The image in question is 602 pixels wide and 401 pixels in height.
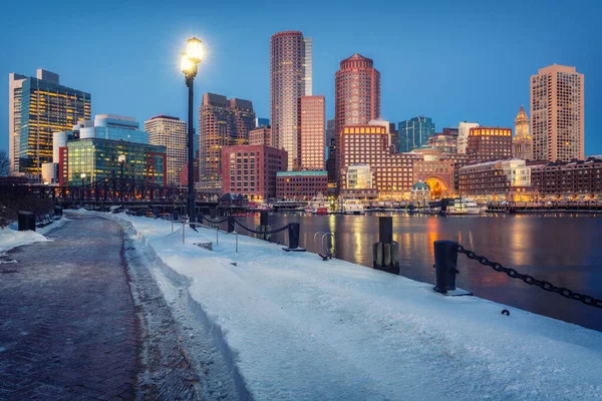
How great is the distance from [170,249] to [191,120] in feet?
29.4

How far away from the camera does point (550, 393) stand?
477cm

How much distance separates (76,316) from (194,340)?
296 cm

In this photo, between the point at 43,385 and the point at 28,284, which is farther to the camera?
the point at 28,284

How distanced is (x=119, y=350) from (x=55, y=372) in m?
0.97

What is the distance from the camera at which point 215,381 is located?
5.55 metres

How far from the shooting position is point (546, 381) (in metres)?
5.07

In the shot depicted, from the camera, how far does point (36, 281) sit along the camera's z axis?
39.9 ft

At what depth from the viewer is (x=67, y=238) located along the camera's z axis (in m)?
26.0

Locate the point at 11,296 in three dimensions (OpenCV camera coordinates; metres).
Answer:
(-6.48, 2.14, 10.28)

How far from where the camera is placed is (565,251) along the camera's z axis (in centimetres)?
3916

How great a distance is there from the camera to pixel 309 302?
8.99m

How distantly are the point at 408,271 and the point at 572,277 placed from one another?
852 cm

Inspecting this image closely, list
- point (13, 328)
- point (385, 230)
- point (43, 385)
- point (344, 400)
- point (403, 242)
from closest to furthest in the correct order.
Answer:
point (344, 400) → point (43, 385) → point (13, 328) → point (385, 230) → point (403, 242)

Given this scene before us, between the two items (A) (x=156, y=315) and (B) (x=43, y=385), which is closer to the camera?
(B) (x=43, y=385)

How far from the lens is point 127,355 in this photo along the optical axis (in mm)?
6566

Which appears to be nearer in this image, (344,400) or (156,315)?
(344,400)

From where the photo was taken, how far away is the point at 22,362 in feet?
20.6

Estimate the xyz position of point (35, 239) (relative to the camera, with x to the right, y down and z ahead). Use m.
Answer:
(-13.78, 2.01, 23.84)

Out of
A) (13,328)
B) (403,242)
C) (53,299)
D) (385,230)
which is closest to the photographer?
(13,328)

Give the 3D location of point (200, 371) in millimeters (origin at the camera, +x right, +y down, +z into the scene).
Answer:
(-1297, 2201, 5910)

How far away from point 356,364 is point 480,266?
2445 cm

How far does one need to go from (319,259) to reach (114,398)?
40.8ft
